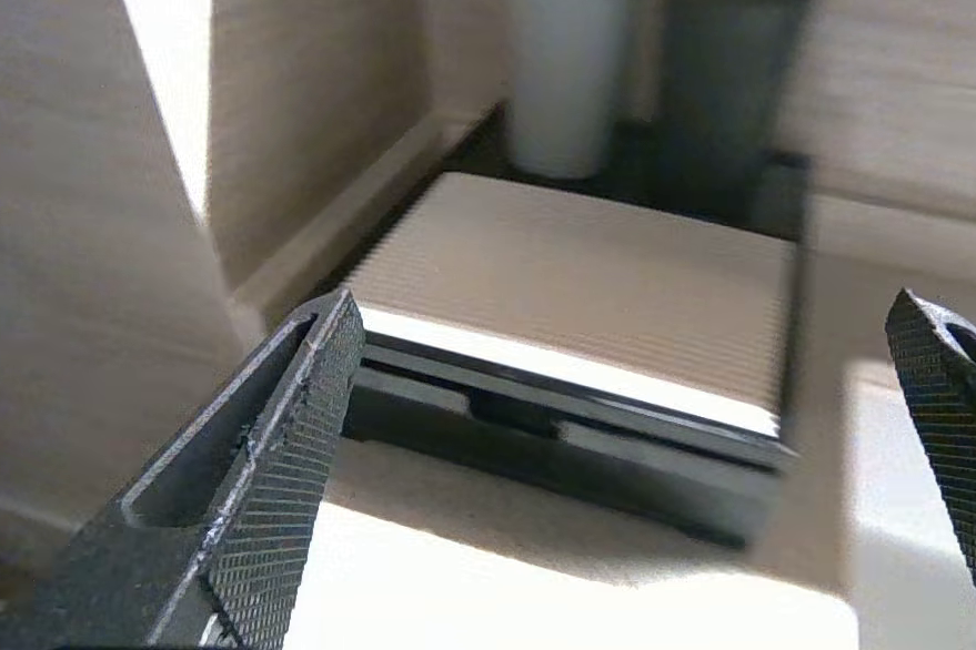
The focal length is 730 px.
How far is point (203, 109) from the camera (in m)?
0.31
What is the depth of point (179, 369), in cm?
41.0
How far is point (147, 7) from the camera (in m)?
0.27
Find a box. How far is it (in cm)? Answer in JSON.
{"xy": [589, 274], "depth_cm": 35.0}
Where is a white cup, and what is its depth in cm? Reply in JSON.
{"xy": [567, 65], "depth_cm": 37.1}
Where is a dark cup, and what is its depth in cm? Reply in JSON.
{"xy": [722, 88], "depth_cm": 37.4}
